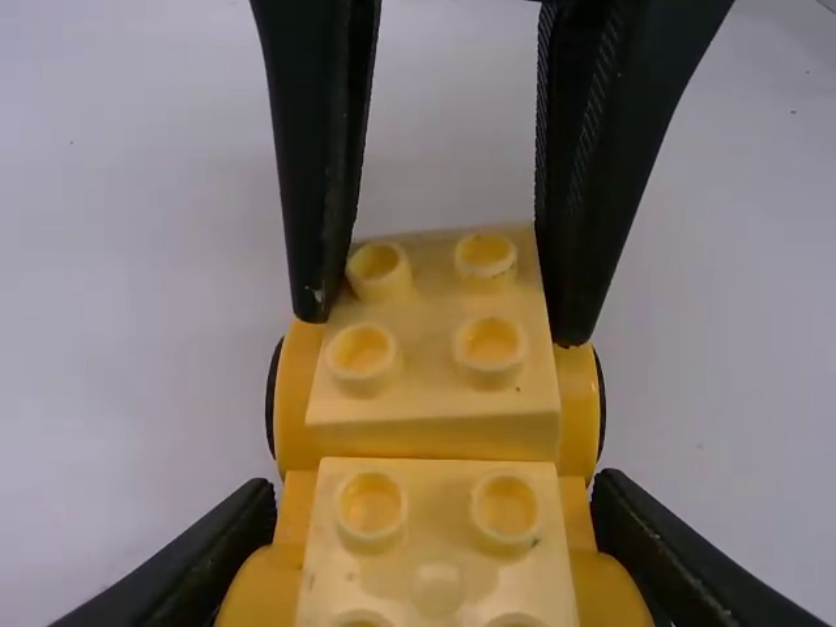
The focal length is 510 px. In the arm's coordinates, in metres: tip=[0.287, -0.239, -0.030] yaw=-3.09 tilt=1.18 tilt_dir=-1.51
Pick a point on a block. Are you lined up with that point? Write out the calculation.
Block: at (419, 542)
Where the gripper would land if lowered vertically: (431, 503)
Gap right in the picture ≈ 0.000 m
Gap up in the picture ≈ -0.016 m
Picture right, in the arm's axes = (cos(yaw), sin(yaw)) = (cos(-3.09), sin(-3.09)) = (-0.999, -0.052)
Picture up, in the arm's axes = (-sin(yaw), cos(yaw)) = (0.052, -0.999)
Move = gap right × picture right + gap up × picture up = 0.000 × (-0.999, -0.052) + (-0.016) × (0.052, -0.999) = (-0.001, 0.016) m
Goal = tip + move = (0.287, -0.239) + (-0.001, 0.016) = (0.286, -0.223) m
Distance to move = √((-0.001)² + 0.016²) = 0.016 m
Lined up (within 0.02 m)? 0.016 < 0.02, so yes
